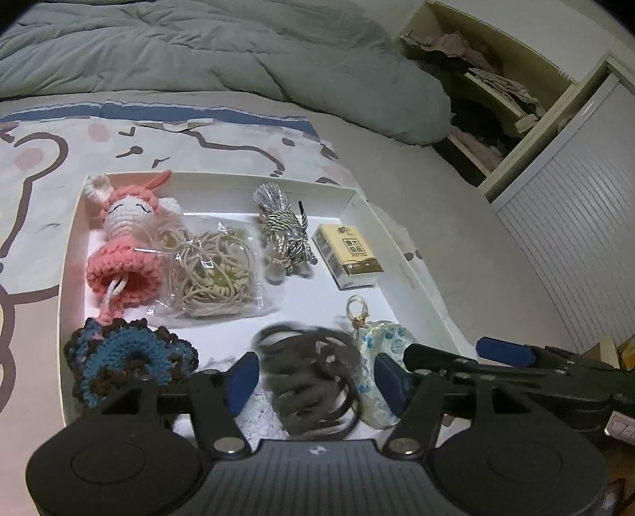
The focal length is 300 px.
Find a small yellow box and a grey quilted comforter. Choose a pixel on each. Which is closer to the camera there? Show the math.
Small yellow box: at (353, 266), depth ≈ 30.3 cm
Grey quilted comforter: at (320, 58), depth ≈ 64.0 cm
Comparison: 30.3 < 64.0
Answer: small yellow box
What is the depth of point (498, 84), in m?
0.75
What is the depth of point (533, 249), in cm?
80.5
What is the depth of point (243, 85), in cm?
52.2
